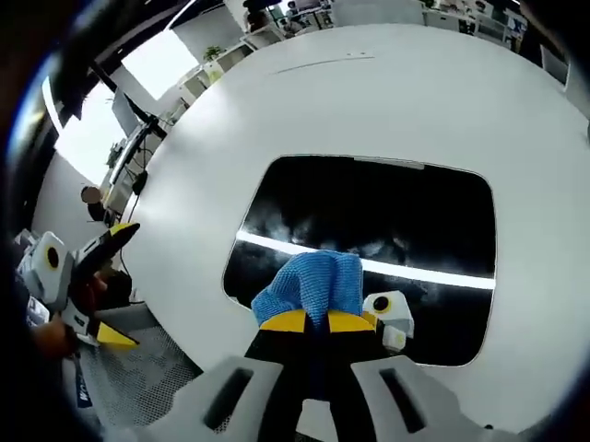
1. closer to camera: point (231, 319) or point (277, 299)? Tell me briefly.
Point (277, 299) is nearer.
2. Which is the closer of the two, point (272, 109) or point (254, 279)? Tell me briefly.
Going with point (254, 279).
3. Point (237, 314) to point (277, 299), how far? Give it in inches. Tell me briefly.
Roughly 2.9 inches.
